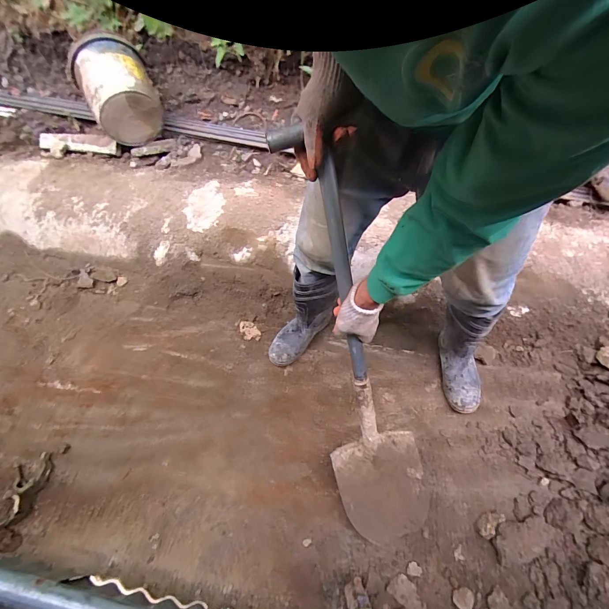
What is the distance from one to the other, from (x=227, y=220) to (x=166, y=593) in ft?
3.811

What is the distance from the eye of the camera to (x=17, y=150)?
5.207 ft

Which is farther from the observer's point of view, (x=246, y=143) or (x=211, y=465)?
(x=246, y=143)

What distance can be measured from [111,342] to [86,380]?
15.8 centimetres

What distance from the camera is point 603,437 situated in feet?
3.056

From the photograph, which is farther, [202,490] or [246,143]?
[246,143]

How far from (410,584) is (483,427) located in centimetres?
47.6

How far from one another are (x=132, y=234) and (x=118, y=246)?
0.090 meters

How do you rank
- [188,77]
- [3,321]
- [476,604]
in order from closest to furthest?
[476,604], [3,321], [188,77]

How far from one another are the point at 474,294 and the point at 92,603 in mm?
938

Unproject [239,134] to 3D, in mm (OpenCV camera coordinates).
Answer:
(-311, -812, 1561)

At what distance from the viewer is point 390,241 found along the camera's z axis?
1.610ft

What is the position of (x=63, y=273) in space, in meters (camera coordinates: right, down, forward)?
(-1.026, -0.132, 1.392)

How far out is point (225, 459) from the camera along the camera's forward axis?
3.264 feet

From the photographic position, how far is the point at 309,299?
0.967 meters

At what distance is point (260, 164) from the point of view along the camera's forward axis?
148.5 centimetres

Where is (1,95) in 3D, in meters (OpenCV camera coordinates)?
(-1.627, -1.118, 1.754)

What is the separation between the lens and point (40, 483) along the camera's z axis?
0.961m

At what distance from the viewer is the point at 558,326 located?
111.0 cm

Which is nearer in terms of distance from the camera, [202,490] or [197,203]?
[202,490]

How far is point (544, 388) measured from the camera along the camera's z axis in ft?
3.554

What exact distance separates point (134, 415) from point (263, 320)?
0.532 meters

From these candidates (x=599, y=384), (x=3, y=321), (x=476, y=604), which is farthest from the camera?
(x=3, y=321)
